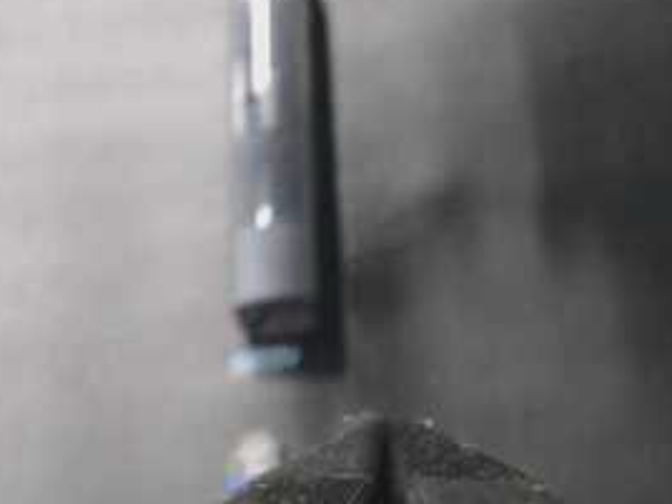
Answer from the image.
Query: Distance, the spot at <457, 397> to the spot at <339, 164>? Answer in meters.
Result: approx 0.079 m
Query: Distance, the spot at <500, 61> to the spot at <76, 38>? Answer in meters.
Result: approx 0.122 m
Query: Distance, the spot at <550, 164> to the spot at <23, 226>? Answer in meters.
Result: approx 0.142 m
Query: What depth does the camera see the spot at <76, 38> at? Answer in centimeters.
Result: Roughly 47.8 cm from the viewpoint.
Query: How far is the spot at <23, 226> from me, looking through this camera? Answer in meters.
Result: Close to 0.441 m.
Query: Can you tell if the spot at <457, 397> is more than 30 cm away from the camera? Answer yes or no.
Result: Yes
